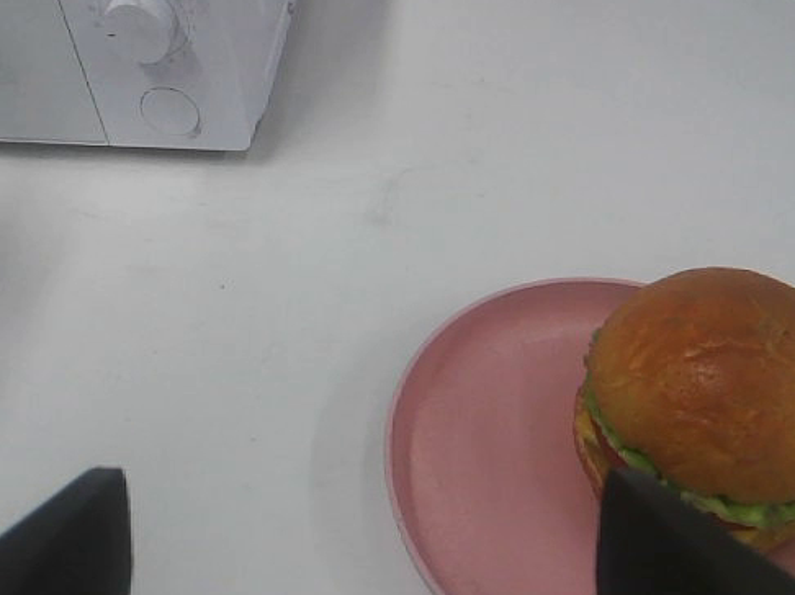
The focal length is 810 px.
Hey, is the hand aimed at the glossy golden-bun burger to within about 2 inches? Yes or no?

no

How much approach distance remains between the fingertips and the glossy golden-bun burger?

about 6.5 inches

left or right of the jaws: the round pink plate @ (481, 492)

right

Please tell me the depth of the round pink plate as seen from the camera.

about 14.7 inches

